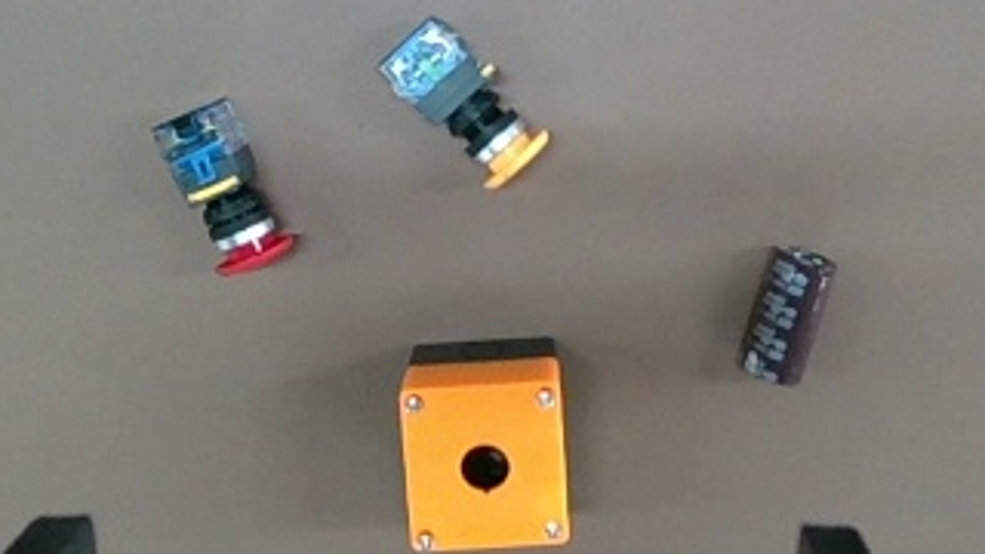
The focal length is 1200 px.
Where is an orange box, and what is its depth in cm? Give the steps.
Pixel: (478, 401)
Edge pixels: (478, 344), (489, 546)
Size in the image = sqrt((489 - 478)**2 + (546 - 344)**2) = 202 px
Actual size ~ 9.2 cm
Depth = focal length * actual size / size in the image = 1200 * 9.2 / 202 = 54.7 cm
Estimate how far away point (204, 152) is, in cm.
54.0
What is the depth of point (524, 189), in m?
0.576
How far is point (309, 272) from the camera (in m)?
0.581
